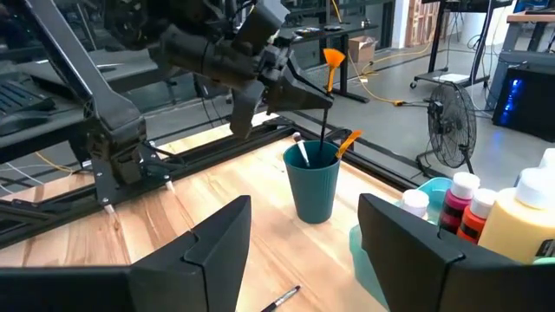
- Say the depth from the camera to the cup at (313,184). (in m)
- 0.38 meters.
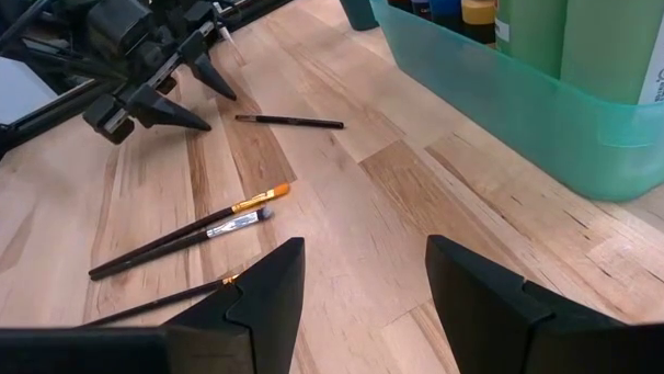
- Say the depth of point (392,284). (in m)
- 0.19 meters.
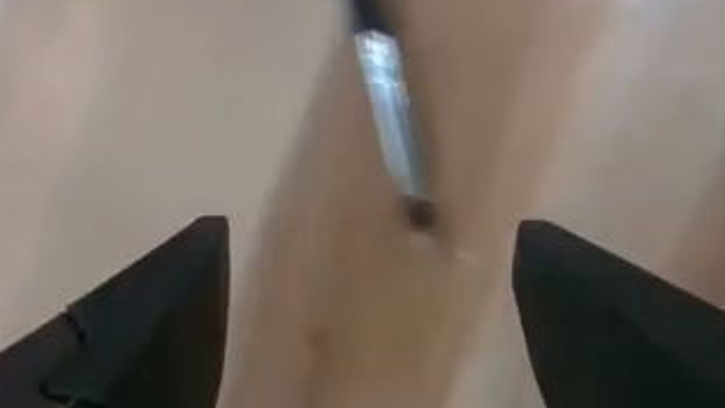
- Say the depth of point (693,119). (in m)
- 0.13 meters.
